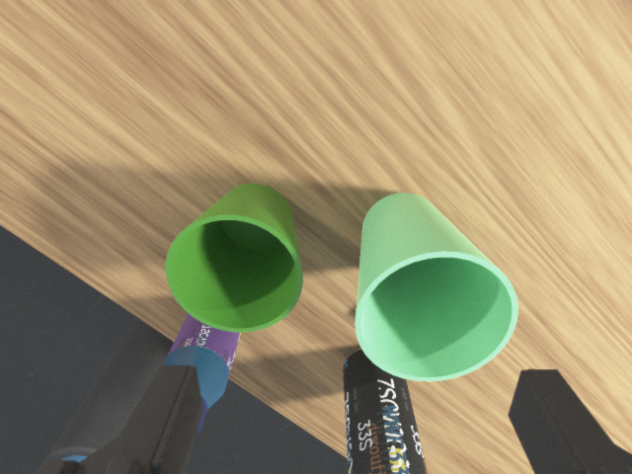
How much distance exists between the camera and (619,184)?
11.80 inches

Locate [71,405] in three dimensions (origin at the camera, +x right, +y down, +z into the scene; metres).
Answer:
(-0.885, 0.609, 1.533)

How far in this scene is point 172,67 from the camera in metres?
0.27

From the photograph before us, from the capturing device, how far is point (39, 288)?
1307 millimetres

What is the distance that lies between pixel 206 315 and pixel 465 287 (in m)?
0.16

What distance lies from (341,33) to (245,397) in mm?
1445

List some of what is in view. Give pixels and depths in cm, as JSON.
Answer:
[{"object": "cup", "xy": [428, 296], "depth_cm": 28.8}, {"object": "can", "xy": [379, 421], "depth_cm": 29.6}]

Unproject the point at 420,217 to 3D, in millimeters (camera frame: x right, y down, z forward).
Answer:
(61, -11, 250)

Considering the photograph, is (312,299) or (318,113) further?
(312,299)

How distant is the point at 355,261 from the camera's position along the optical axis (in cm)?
33.2

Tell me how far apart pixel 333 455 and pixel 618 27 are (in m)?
1.69

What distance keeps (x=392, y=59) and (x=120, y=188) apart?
20.9cm

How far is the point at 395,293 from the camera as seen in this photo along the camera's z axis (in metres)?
0.29

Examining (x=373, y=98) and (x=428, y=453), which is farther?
(x=428, y=453)

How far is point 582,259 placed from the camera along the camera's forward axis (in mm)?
327

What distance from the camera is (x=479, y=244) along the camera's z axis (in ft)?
1.06

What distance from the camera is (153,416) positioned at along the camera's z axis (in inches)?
4.30

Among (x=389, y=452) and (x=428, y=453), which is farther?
(x=428, y=453)
